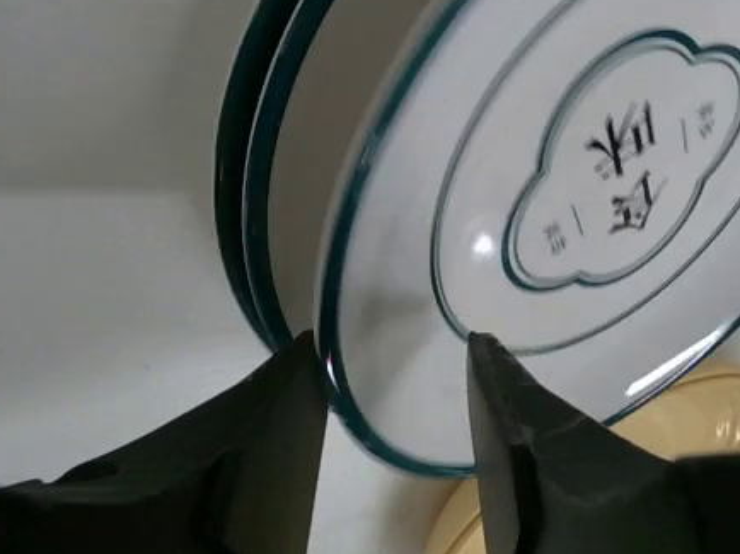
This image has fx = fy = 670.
The distance from the camera to point x=471, y=215 is 157 mm.
Measured point to point, the white plate at x=638, y=144 and the yellow plate at x=715, y=408 are 205 mm apart.
Measured in 3D, the distance from point x=138, y=290 to point x=471, y=215 is 85 mm.
Comparing how far the white plate at x=638, y=144 and the yellow plate at x=715, y=408 are from the camera, the nearer is the white plate.
Out of point x=474, y=220 and point x=7, y=437, the one further from the camera is point x=7, y=437.
In camera coordinates, point x=138, y=290 has a depth of 171 mm.
Point x=522, y=227 lies at a distance from point x=500, y=346 of about 50 mm.
Measured point to point, point x=474, y=220 and point x=7, y=437 are 137 mm apart.
